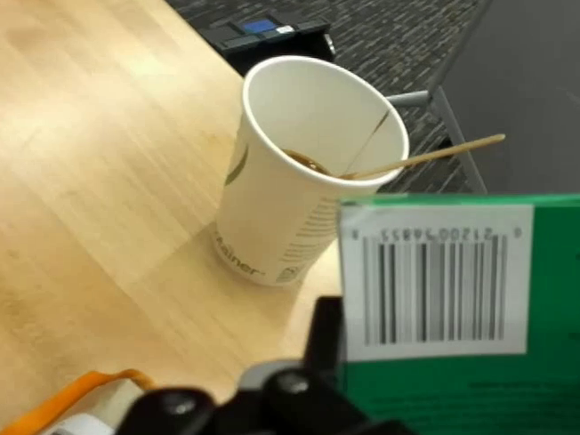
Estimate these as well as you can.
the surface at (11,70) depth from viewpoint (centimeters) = 43.3
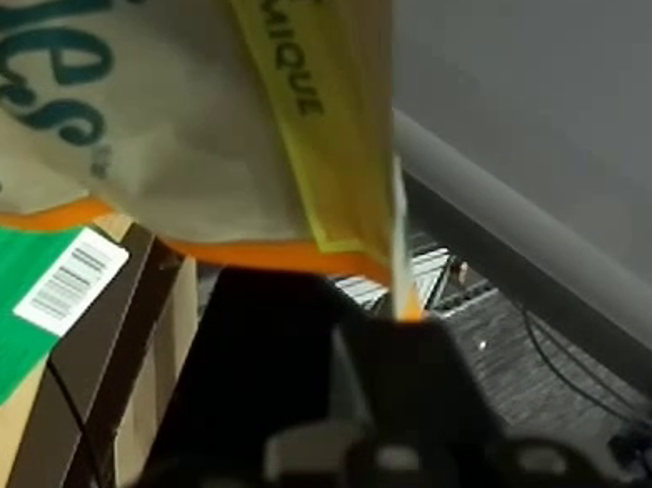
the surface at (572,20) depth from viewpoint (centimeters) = 129.1
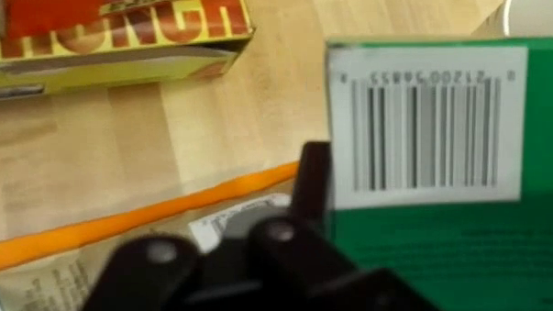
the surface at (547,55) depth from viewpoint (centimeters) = 13.6
